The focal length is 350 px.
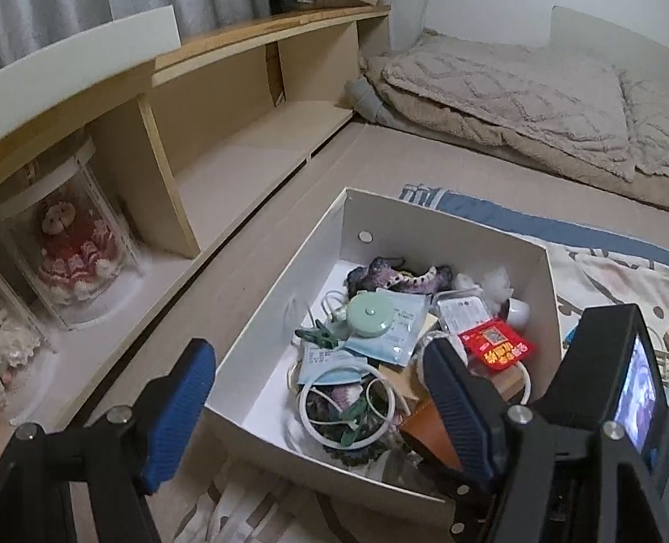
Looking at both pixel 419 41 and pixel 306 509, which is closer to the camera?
pixel 306 509

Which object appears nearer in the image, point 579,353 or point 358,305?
point 579,353

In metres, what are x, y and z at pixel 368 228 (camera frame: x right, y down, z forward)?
(0.044, -0.056, 0.456)

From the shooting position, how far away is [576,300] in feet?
1.433

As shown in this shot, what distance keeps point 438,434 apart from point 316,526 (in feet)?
0.473

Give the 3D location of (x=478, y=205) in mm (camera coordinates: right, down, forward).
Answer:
(265, -118, 601)

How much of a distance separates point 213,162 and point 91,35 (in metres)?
0.529

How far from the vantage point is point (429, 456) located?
0.719 ft

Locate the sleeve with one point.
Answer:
[425, 431]

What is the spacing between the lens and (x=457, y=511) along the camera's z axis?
0.152 meters

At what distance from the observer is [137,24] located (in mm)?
228

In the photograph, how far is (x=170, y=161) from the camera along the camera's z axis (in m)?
0.670

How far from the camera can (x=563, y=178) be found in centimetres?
72.1

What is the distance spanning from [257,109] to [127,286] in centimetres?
66.6

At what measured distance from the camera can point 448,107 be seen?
0.772 metres

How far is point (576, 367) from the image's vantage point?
113mm

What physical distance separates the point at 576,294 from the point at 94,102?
663mm

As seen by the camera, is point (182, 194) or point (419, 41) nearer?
point (182, 194)
